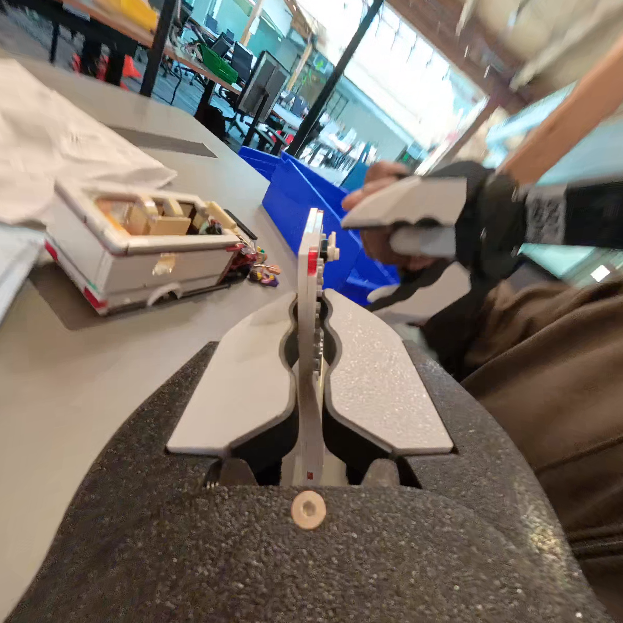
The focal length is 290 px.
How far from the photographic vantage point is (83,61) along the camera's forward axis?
1748 millimetres

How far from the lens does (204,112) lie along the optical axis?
2.79m

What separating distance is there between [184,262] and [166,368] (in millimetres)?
83

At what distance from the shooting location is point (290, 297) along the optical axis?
0.12 metres

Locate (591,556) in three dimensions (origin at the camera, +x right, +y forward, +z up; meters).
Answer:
(0.183, 0.185, -0.160)

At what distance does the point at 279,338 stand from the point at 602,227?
20.4 cm

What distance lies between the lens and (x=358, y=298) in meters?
0.48

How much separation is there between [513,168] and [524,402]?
1.67 meters

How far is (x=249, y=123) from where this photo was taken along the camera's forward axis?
3.88m

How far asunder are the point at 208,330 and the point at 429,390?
0.22 metres

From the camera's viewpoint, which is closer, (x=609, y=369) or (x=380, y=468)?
(x=380, y=468)

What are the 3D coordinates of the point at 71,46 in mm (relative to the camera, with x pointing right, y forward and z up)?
(-2268, 2732, 2499)

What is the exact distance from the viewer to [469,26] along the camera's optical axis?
174.23 inches

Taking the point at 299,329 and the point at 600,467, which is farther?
the point at 600,467

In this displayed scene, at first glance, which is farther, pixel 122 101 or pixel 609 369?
pixel 122 101

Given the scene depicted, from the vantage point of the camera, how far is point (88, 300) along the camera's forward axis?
0.680ft

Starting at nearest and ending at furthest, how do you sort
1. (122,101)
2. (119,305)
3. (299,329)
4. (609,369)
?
(299,329)
(119,305)
(609,369)
(122,101)

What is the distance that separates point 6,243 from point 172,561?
0.742 feet

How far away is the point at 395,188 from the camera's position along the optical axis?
0.17m

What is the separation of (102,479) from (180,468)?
0.049ft

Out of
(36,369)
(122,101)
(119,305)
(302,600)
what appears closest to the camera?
(302,600)

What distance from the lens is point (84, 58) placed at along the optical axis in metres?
1.74

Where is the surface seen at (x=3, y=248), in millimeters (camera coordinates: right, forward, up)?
(-181, 168, 37)
